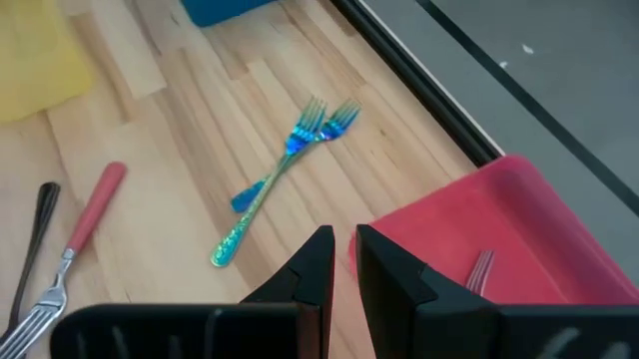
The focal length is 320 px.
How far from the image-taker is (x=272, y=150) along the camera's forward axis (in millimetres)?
362

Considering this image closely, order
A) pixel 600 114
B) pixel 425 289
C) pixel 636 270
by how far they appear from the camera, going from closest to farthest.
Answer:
pixel 425 289 → pixel 636 270 → pixel 600 114

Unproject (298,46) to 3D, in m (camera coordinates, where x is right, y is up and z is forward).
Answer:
(-0.024, 0.177, 0.423)

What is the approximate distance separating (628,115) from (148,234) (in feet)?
6.38

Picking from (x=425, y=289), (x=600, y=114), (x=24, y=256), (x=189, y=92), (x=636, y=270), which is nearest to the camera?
(x=425, y=289)

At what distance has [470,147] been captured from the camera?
1.172 feet

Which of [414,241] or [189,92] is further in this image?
[189,92]

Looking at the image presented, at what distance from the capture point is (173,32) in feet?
1.40

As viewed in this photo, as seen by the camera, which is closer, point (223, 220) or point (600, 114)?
point (223, 220)

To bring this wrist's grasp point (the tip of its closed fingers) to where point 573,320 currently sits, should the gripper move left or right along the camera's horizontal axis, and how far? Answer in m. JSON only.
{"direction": "right", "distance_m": 0.017}

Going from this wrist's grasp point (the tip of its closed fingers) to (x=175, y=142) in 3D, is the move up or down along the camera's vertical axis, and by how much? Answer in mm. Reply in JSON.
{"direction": "up", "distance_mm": 63}

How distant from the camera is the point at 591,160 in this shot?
1.34 metres

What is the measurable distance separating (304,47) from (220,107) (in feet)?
0.45

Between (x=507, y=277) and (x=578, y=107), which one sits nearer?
(x=507, y=277)

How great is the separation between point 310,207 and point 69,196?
9.86 inches

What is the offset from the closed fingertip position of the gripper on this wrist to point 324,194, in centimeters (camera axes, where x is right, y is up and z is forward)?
(-0.2, 0.4, 23.3)

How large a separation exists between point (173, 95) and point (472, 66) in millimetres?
1513

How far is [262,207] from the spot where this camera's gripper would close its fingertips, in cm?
23.5

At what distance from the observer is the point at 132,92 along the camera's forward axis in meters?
0.39

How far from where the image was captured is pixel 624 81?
1.51 m

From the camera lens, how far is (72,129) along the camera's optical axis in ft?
1.20

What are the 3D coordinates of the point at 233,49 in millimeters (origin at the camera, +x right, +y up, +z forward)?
(-108, 171, 419)

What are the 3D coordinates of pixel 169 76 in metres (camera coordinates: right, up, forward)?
(-0.182, 0.130, 0.398)

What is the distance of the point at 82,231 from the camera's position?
31.4cm

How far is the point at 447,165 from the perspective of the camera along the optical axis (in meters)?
0.36

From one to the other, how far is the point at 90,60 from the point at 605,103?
1923mm

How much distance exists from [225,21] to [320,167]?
0.25 metres
